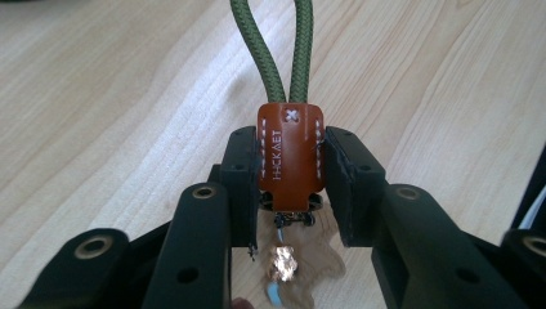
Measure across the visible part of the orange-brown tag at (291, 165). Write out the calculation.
Actual size ~ 3.8 cm
Edges: (291, 103), (291, 211)
Apparent size = 211 - 103 = 108 px
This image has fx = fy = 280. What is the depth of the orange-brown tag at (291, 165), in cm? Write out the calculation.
Depth = focal length * actual size / apparent size = 280 * 3.8 / 108 = 9.9 cm
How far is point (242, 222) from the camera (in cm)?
8.1
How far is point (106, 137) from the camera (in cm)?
14.4
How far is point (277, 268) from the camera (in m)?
0.141
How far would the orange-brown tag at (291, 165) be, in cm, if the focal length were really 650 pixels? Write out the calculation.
Depth = focal length * actual size / apparent size = 650 * 3.8 / 108 = 22.9 cm
